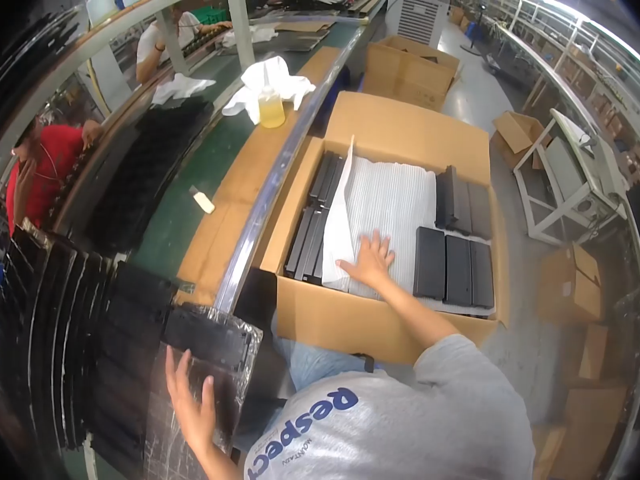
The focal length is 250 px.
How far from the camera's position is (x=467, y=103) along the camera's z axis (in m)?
1.904

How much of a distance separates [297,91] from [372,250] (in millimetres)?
481

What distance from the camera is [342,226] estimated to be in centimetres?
54.7

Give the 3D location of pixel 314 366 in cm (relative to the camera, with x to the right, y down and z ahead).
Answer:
(-1.5, 30.3, 53.6)

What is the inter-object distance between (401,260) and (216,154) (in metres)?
0.524

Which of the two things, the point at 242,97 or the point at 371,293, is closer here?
the point at 371,293

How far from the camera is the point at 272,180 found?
0.516 metres

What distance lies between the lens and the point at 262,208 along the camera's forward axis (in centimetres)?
48.7

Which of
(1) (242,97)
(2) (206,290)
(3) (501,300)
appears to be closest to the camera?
(2) (206,290)

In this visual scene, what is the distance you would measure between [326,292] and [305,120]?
44.4 cm

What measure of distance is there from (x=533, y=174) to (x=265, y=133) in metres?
2.129

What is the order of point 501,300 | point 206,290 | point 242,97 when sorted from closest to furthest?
point 206,290 → point 501,300 → point 242,97

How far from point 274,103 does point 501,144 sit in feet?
6.364

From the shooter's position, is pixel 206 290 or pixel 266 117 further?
pixel 266 117

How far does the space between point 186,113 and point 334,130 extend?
1.479 feet

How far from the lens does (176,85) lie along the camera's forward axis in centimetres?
70.9

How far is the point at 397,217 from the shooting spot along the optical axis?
0.588 metres

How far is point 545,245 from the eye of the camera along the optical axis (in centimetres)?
114.7

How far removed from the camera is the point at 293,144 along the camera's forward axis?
0.567 m

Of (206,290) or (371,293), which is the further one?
(371,293)

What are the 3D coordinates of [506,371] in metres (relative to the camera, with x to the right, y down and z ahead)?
(1.112, 0.777, 0.987)

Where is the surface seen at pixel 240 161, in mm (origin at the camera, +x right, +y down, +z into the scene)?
(-190, -189, 547)

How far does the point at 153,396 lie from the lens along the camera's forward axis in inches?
12.21
